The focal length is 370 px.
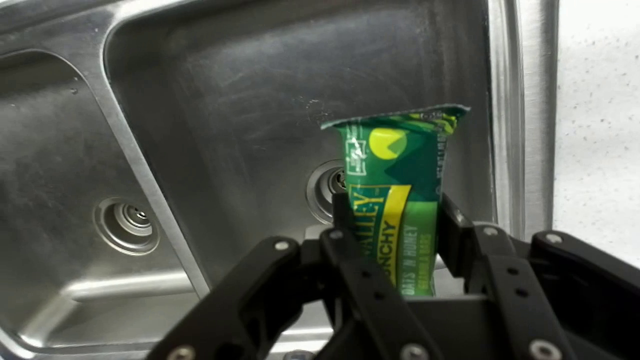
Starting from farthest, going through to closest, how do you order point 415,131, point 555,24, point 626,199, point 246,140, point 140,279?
point 140,279 > point 246,140 > point 626,199 > point 555,24 > point 415,131

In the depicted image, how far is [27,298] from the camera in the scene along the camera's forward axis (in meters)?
0.63

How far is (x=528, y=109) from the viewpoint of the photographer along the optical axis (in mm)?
322

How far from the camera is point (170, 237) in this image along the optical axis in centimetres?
44.5

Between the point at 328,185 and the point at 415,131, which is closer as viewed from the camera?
the point at 415,131

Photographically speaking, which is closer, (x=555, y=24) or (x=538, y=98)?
(x=555, y=24)

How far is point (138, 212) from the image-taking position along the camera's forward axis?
2.091ft

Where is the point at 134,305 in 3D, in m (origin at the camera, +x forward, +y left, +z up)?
(0.642, 0.330, -0.218)

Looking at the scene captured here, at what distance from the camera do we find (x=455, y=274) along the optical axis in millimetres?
140

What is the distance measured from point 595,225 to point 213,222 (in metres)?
0.45

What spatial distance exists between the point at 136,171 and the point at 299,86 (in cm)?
21.7

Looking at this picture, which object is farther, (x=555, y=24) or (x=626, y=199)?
(x=626, y=199)

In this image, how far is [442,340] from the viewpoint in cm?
8.5

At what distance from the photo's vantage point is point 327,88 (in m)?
0.46

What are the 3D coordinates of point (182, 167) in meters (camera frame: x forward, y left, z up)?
(0.457, 0.174, 0.017)

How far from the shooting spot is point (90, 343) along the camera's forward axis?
0.58 m

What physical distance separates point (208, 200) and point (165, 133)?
115 millimetres

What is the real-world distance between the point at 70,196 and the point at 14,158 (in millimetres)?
99

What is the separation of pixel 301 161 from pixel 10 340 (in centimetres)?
55.0

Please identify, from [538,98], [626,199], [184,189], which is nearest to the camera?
[538,98]

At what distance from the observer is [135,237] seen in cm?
65.3

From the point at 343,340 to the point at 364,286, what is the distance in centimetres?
1.4

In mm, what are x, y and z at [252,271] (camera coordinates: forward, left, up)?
(107, 21, -26)
